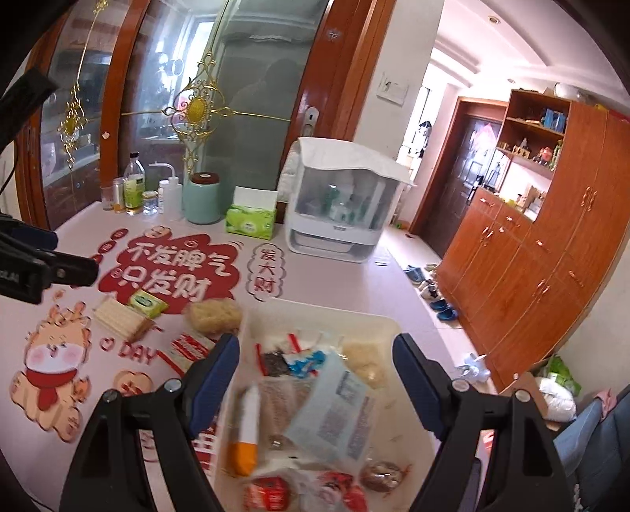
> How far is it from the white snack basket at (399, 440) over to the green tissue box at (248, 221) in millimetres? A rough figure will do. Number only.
594
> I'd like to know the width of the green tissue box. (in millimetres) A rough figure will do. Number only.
80
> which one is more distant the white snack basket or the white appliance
white appliance
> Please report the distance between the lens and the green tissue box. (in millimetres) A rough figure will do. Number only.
617
